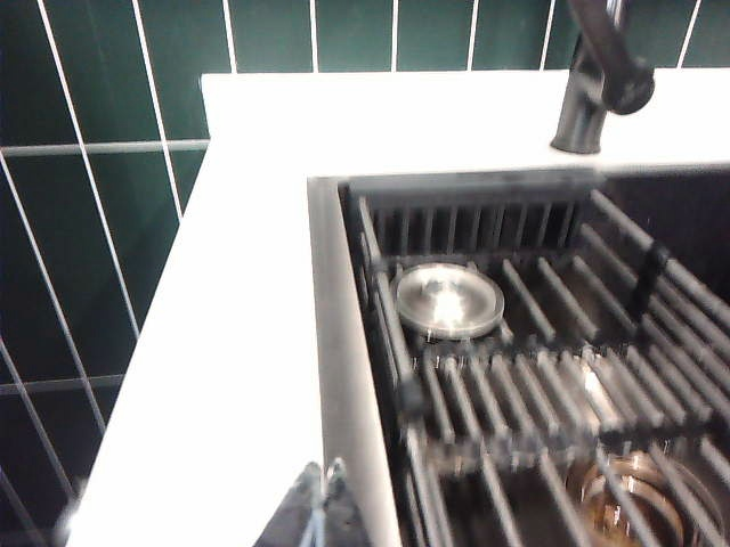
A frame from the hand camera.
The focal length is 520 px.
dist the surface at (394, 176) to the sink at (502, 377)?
184 millimeters
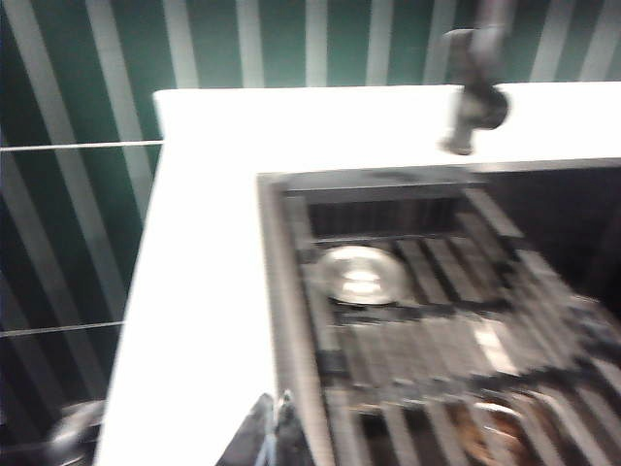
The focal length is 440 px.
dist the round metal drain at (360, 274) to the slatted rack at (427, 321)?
74 millimeters
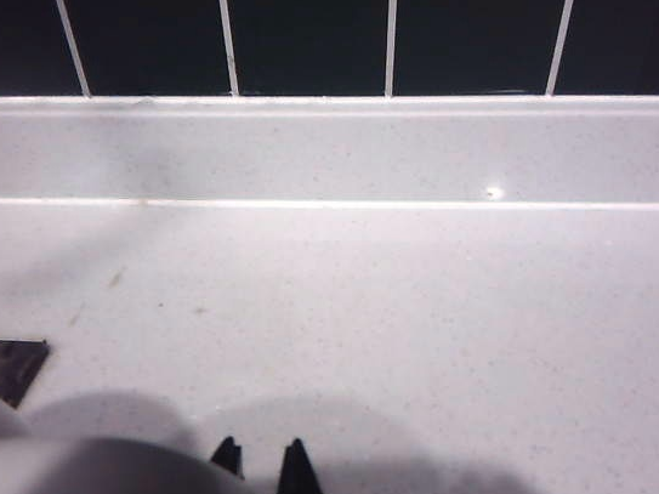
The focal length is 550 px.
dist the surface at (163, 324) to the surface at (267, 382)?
56 millimeters
